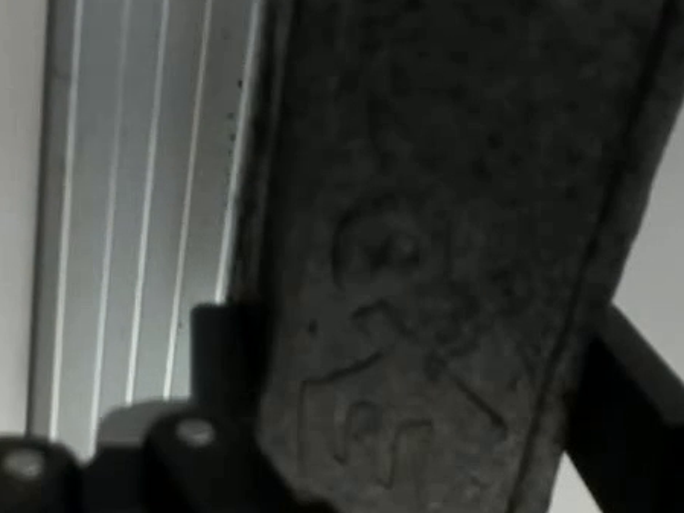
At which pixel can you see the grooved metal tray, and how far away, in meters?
(160, 49), 0.210 m
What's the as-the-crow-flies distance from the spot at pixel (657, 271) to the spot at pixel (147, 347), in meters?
0.107 m.
